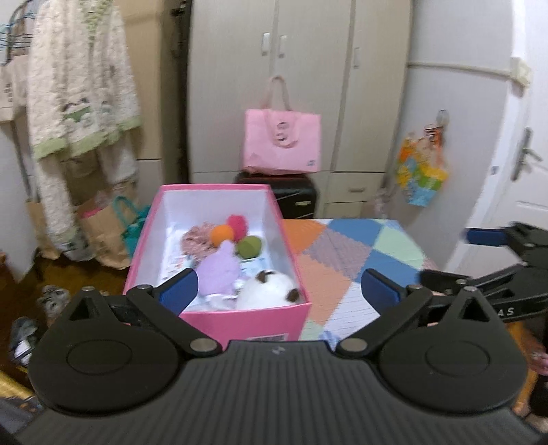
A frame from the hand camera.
depth to the black suitcase seen at (294, 196): 40.7 in.
the red ball seen at (237, 224) camera depth: 18.5 in.
range to the pink tote bag seen at (283, 140): 40.0 in.
sensor-to-green ball seen at (249, 246) distance: 17.5 in.
